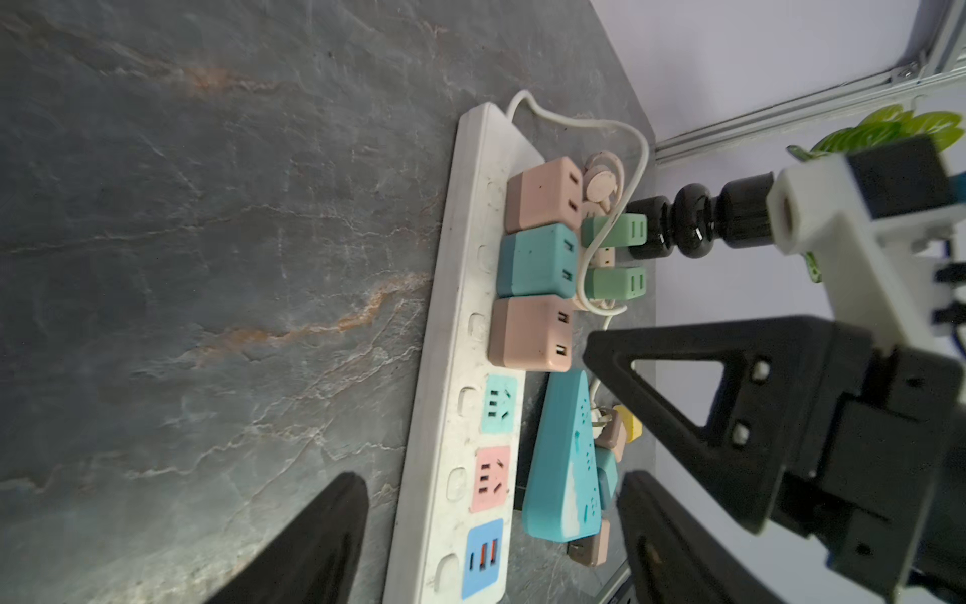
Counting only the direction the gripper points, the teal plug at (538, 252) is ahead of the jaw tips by 13 cm.
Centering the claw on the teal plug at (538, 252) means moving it 3 cm right and 2 cm up.
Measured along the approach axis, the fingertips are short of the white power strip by 3 cm.
